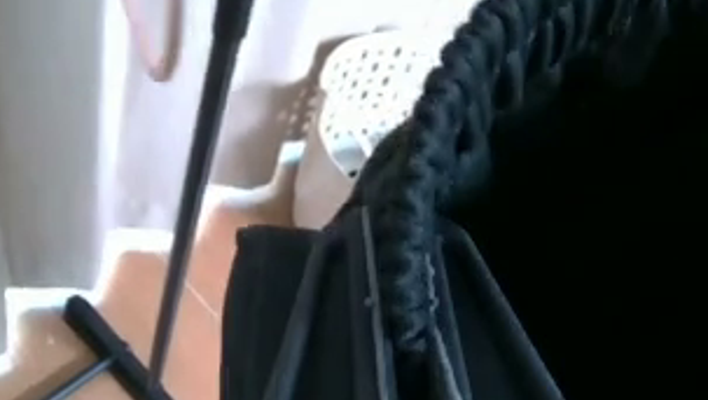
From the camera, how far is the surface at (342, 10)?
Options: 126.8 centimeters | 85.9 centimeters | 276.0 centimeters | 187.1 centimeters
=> 126.8 centimeters
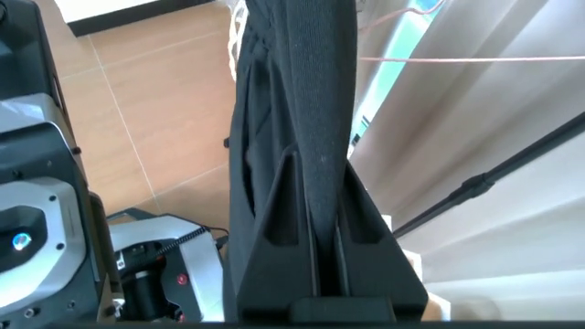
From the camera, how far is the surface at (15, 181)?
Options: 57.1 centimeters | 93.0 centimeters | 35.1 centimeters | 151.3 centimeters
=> 35.1 centimeters
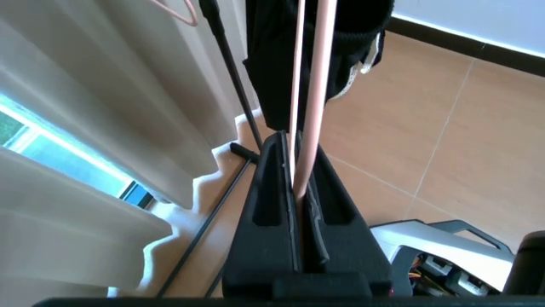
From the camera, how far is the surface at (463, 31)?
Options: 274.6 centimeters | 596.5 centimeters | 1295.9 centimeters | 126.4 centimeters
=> 126.4 centimeters
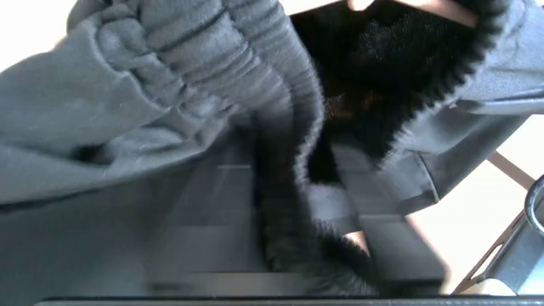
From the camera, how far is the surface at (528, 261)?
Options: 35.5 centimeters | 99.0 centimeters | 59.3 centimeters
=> 35.5 centimeters
